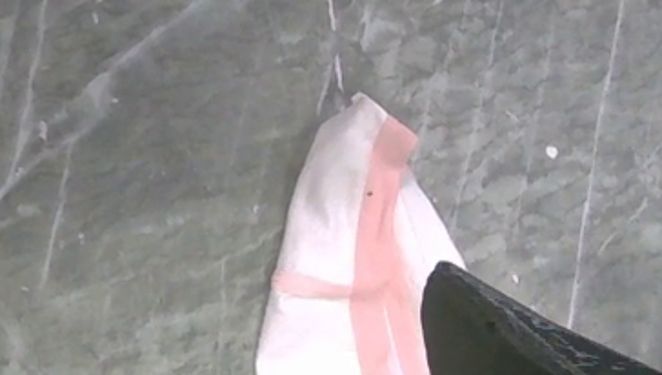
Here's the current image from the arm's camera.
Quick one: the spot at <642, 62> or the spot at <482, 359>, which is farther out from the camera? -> spot at <642, 62>
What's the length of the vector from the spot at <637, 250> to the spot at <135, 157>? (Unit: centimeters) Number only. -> 27.2
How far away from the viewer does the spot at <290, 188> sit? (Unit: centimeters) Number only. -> 34.8
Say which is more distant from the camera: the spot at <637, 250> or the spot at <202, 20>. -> spot at <637, 250>
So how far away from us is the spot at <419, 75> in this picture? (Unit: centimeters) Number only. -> 38.5
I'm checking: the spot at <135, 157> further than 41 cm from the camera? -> No
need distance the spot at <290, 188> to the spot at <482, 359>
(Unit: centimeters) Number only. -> 23.5
